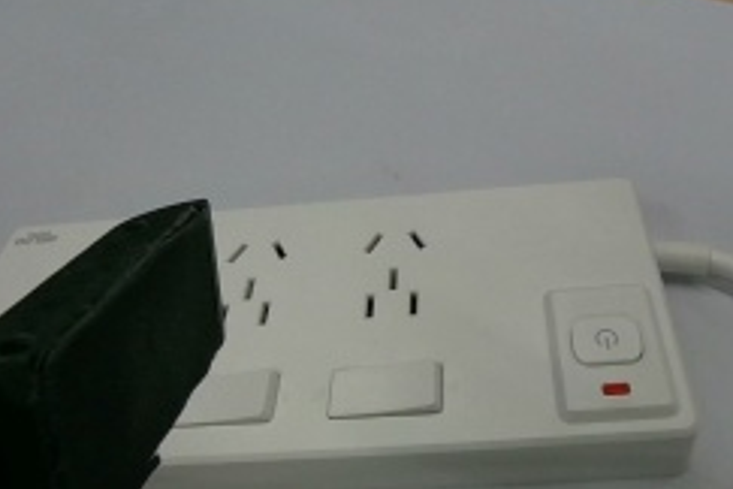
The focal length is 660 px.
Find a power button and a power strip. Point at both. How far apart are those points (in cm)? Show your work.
Power button: at (607, 342), depth: about 16.9 cm
Power strip: at (450, 354), depth: about 17.4 cm
Offset in the image plane: about 4.1 cm
Depth offset = 17.4 - 16.9 = 0.5 cm
Straight-line distance = sqrt(offset in the image plane^2 + depth offset^2) = sqrt(4.1^2 + 0.5^2) = 4.1 cm
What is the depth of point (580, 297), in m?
0.180
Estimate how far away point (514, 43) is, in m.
0.312
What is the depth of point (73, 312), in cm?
6.4
